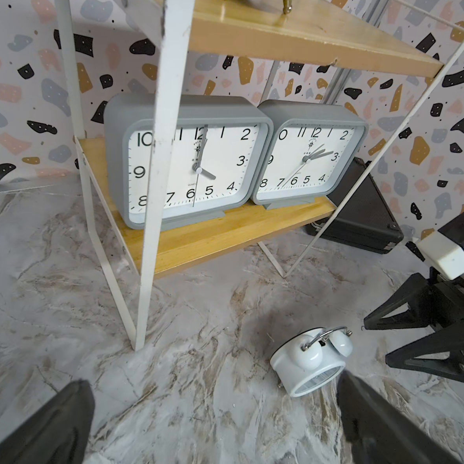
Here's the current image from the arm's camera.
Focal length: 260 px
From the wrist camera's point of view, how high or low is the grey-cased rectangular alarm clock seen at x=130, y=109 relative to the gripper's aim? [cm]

up: 8.2 cm

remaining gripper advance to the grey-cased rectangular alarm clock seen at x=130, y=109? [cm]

14.2 cm

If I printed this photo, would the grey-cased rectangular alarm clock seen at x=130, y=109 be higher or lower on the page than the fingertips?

higher

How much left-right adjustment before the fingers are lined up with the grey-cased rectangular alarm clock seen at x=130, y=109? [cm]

left: 6.0 cm

